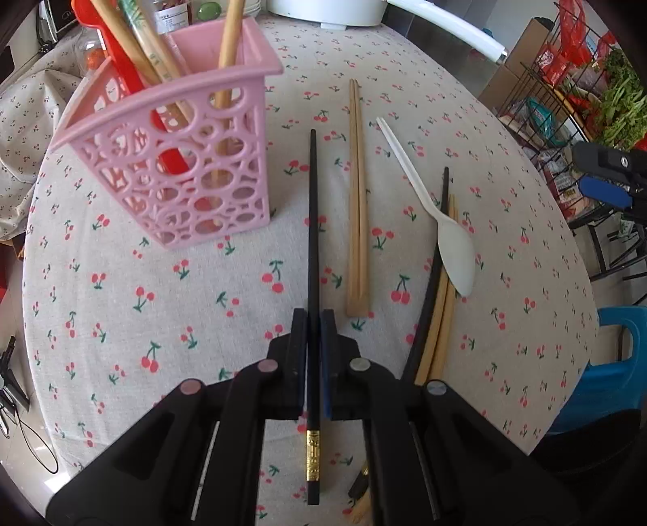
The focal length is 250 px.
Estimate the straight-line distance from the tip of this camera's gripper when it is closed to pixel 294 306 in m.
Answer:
0.012

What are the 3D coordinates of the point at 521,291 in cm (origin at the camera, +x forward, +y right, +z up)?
(14.8, 17.1, -3.1)

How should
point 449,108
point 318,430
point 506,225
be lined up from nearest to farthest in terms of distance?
point 318,430 → point 506,225 → point 449,108

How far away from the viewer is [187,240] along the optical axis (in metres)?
0.129

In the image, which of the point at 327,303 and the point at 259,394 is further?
the point at 327,303

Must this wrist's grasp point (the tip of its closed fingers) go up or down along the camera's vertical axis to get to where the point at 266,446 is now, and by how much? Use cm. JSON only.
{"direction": "down", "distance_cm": 6.6}

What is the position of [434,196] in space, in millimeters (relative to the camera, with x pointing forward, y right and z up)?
(171, 93, 45)

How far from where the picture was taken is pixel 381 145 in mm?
183

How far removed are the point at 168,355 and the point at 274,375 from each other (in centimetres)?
8.0

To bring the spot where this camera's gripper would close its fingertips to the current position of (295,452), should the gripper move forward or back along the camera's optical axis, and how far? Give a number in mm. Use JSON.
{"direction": "back", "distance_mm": 30}

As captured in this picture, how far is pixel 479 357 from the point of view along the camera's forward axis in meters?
0.128

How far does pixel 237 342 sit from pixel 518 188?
11.74 inches

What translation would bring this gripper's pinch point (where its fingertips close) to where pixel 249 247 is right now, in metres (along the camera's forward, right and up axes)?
(0.009, -0.036, 0.039)

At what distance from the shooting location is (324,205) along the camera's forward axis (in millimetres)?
155

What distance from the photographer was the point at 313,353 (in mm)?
108

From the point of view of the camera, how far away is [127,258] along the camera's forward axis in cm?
12.6

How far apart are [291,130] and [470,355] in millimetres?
207

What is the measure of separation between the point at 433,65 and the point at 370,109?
0.768ft

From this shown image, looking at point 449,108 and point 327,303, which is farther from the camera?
point 449,108

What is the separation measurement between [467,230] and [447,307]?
69 mm

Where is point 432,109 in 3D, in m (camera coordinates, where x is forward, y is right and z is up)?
(0.220, 0.134, 0.162)

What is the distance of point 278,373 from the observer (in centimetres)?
7.2

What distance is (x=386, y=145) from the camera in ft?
0.605

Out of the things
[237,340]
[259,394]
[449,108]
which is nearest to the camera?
[259,394]

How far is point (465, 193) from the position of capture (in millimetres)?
178

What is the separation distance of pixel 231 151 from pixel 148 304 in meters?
0.100

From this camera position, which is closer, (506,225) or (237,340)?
(237,340)
